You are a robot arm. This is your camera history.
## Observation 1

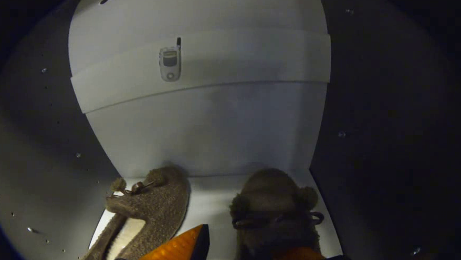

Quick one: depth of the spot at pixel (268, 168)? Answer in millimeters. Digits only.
254

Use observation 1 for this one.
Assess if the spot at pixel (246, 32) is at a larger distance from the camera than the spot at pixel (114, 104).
no

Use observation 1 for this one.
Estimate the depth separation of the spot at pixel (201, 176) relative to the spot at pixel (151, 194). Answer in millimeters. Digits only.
92

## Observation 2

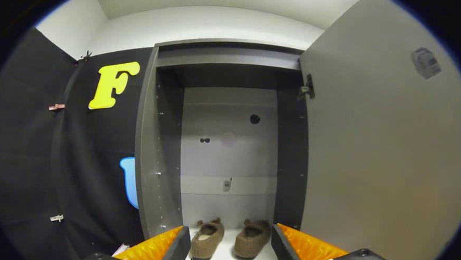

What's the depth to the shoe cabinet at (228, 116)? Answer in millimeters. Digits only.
622

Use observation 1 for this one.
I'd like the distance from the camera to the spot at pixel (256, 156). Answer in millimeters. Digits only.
240

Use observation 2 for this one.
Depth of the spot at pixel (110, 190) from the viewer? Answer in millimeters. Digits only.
619

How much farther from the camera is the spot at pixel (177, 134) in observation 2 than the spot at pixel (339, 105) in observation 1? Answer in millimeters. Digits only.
396

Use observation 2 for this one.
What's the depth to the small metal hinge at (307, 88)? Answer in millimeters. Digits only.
350

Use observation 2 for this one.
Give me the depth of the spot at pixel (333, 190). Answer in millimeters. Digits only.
232

